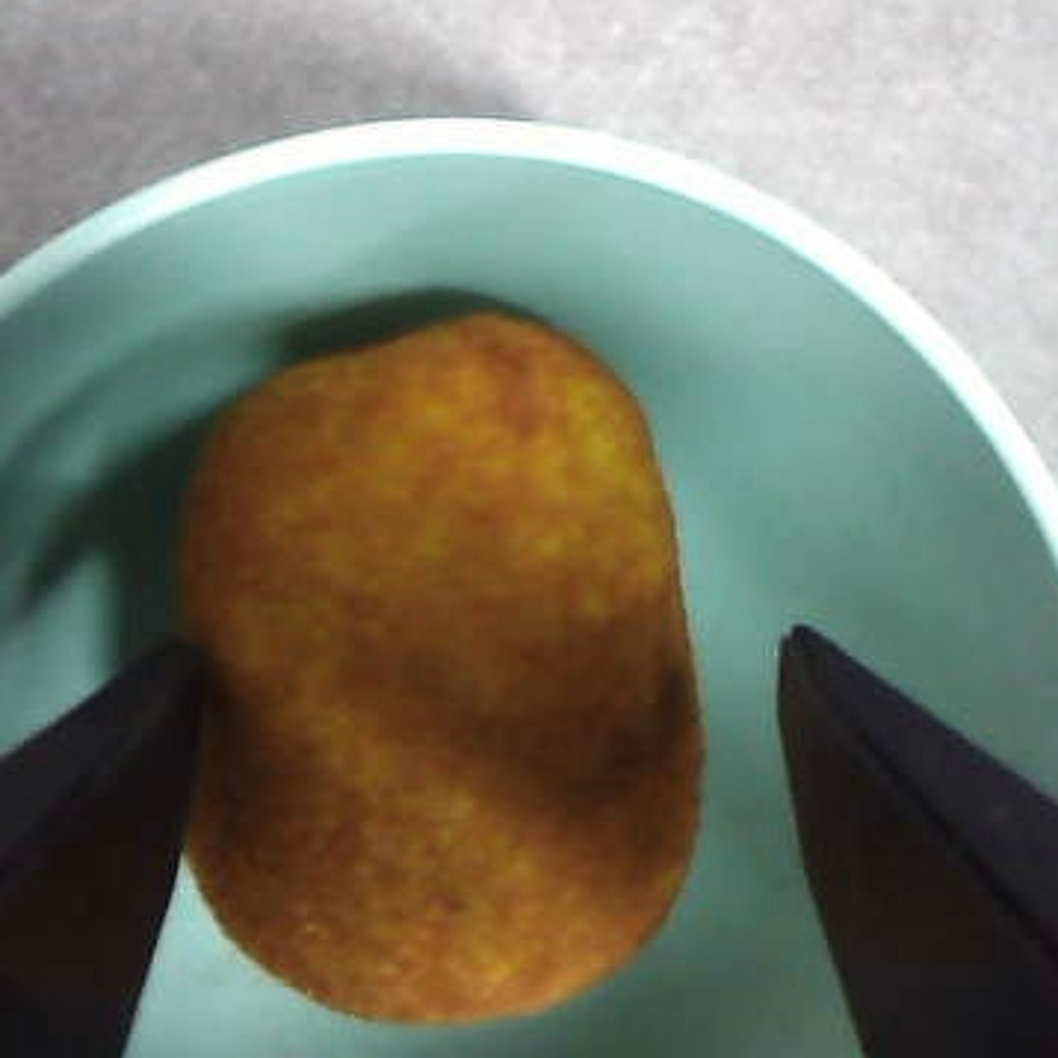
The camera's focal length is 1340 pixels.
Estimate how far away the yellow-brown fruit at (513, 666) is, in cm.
12.8
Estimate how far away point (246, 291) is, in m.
0.133
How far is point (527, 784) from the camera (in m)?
0.119
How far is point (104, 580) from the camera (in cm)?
15.4
